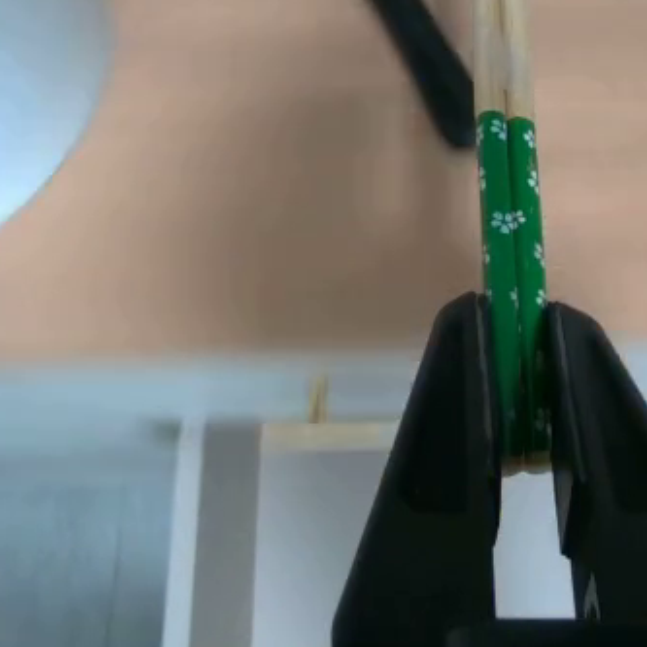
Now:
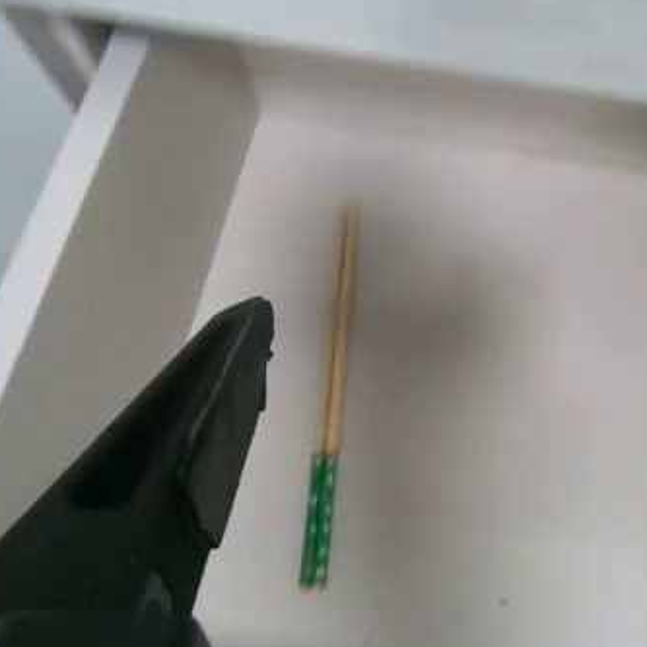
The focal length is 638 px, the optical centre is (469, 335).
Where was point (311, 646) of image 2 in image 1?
out of view
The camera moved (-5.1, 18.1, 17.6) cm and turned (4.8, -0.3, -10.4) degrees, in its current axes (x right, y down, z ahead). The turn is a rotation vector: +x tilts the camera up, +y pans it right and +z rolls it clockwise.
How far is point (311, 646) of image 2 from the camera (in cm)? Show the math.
In image 1: out of view, so can't triangulate
Depth by eye ~ 33.6 cm
